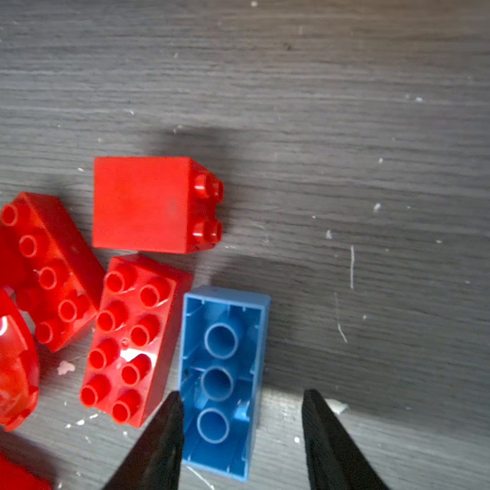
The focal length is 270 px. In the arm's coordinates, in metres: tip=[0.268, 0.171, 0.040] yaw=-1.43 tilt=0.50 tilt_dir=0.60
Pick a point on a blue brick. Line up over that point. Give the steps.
Blue brick: pixel (225, 315)
Where the gripper would land: (257, 389)
Offset right in the image ≈ -0.012 m
Offset up in the image ≈ 0.026 m
Image right, in the arm's axes = (cos(yaw), sin(yaw)) = (cos(-1.43), sin(-1.43)) = (0.140, -0.990)
Image up, in the arm's axes = (-sin(yaw), cos(yaw)) = (0.990, 0.140)
Move = offset right · image right + offset up · image up = -0.012 · (0.140, -0.990) + 0.026 · (0.990, 0.140) = (0.024, 0.016) m
New position = tip + move = (0.268, 0.171) + (0.024, 0.016) = (0.292, 0.187) m
Distance to move = √(0.024² + 0.016²) = 0.029 m
Already lined up (within 0.02 m)? 0.029 ≥ 0.02, so no
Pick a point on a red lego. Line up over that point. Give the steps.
Red lego: pixel (157, 196)
Where the gripper would land: (257, 389)
Offset right in the image ≈ -0.032 m
Offset up in the image ≈ 0.067 m
Image right, in the arm's axes = (cos(yaw), sin(yaw)) = (cos(-1.43), sin(-1.43)) = (0.140, -0.990)
Image up, in the arm's axes = (-sin(yaw), cos(yaw)) = (0.990, 0.140)
Move = offset right · image right + offset up · image up = -0.032 · (0.140, -0.990) + 0.067 · (0.990, 0.140) = (0.062, 0.041) m
New position = tip + move = (0.268, 0.171) + (0.062, 0.041) = (0.330, 0.212) m
Distance to move = √(0.062² + 0.041²) = 0.074 m
Already lined up (within 0.02 m)? 0.074 ≥ 0.02, so no
